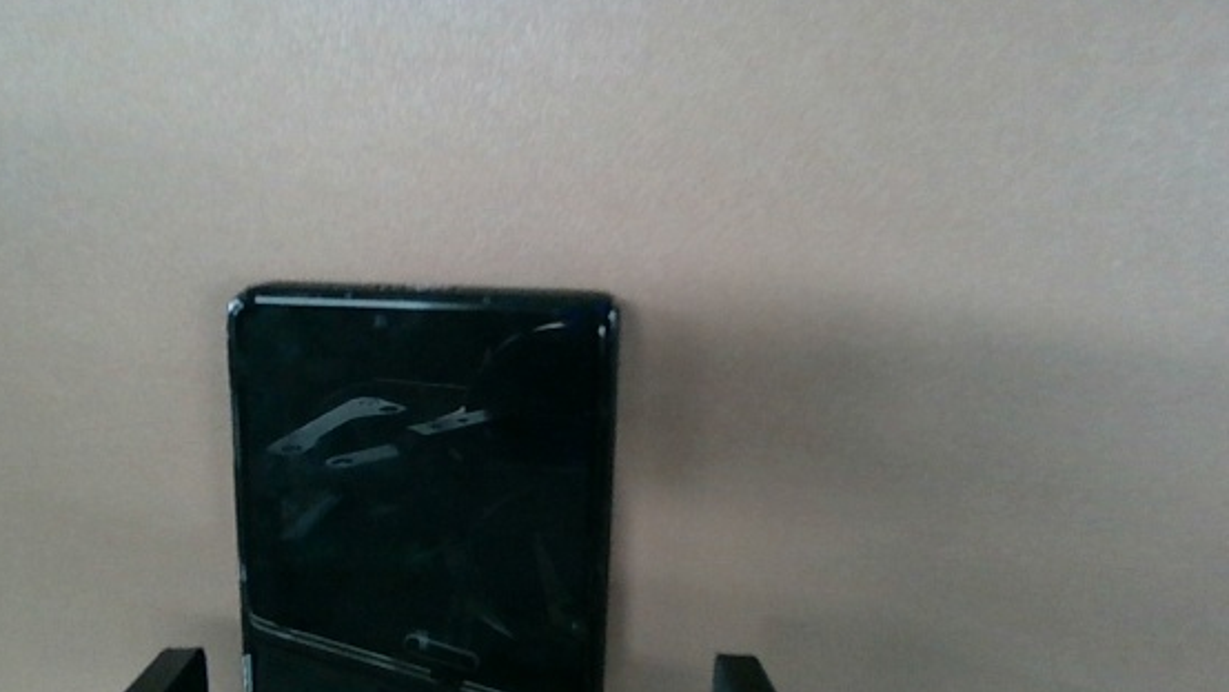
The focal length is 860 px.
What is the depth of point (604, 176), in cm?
15.5
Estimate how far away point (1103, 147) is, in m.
0.148
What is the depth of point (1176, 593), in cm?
16.4
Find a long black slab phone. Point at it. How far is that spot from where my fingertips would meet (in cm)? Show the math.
Where the fingertips would meet: pixel (468, 675), depth ≈ 16.4 cm
Long black slab phone: pixel (420, 579), depth ≈ 16.4 cm
Ahead = object depth - fingertip depth = 16.4 - 16.4 = 0.0 cm
Right of the fingertips ≈ -0.9 cm
Down from the fingertips ≈ -1.8 cm
Total distance = sqrt(ahead^2 + right^2 + down^2) = sqrt(0.0^2 + (-0.9)^2 + (-1.8)^2) = 2.0 cm
